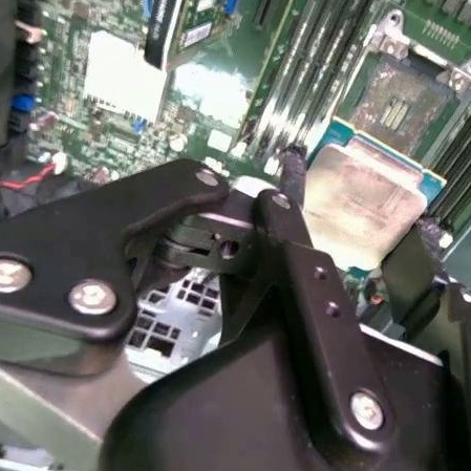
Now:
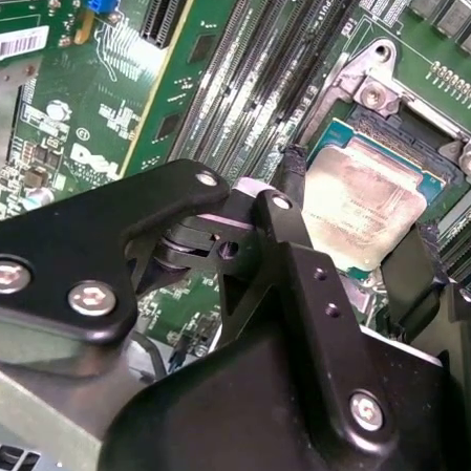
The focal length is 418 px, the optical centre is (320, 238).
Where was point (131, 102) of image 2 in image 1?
[240, 69]
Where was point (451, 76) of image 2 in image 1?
[438, 28]
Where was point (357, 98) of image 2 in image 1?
[382, 48]
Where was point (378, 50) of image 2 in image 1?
[392, 18]
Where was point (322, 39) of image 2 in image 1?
[358, 15]
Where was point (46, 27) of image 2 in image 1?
[210, 23]
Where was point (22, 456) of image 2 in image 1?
[169, 331]
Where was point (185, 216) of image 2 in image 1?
on the gripper
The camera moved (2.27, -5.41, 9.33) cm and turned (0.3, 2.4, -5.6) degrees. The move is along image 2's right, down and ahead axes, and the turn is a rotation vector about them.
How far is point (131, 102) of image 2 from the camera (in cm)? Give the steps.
Same point in image 1: (240, 69)
Lens distortion: small
With the camera's turn undone = (240, 69) rotated by (-0.3, -2.4, 5.6) degrees = (239, 62)
Parallax in x = 239 - 131 = 108 px
Pixels from centre = 239 - 320 = -81 px
Depth = (focal length * move right - pixels from centre * move ahead) / parallax = (418 * 2.27 - (-81) * 9.33) / 108 = (948.86 - (-755.73)) / 108 = 1704.59 / 108 = 15.8 cm
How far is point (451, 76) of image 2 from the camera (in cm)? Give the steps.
Same point in image 1: (438, 28)
Lens distortion: small
With the camera's turn undone = (438, 28) rotated by (-0.3, -2.4, 5.6) degrees = (438, 45)
Parallax in y = 45 - 76 = -31 px
Pixels from centre = 45 - 238 = -193 px
Depth = (focal length * move down - pixels from centre * move ahead) / parallax = (418 * (-5.41) - (-193) * 9.33) / (-31) = (-2261.38 - (-1800.69)) / (-31) = -460.69 / (-31) = 14.9 cm
